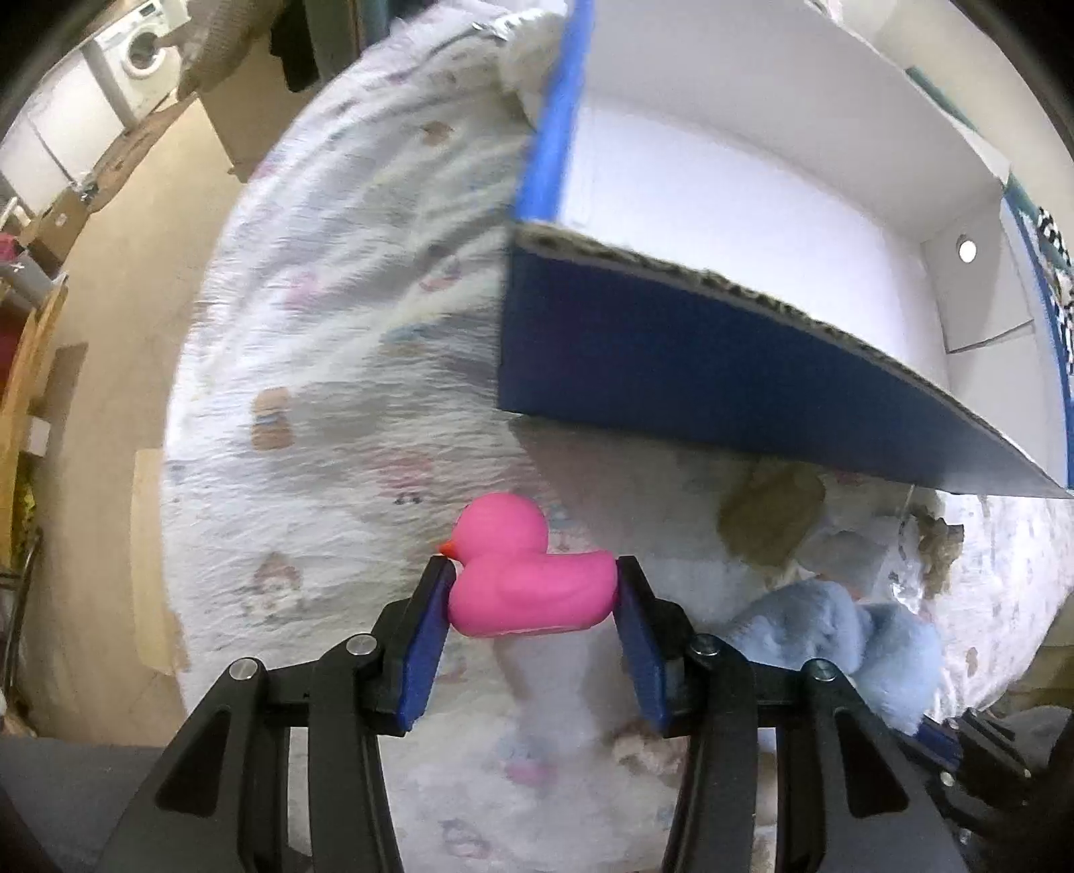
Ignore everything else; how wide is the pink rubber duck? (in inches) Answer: 1.6
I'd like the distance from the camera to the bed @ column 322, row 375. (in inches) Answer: 5.4
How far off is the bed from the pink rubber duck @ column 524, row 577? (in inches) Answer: 4.1
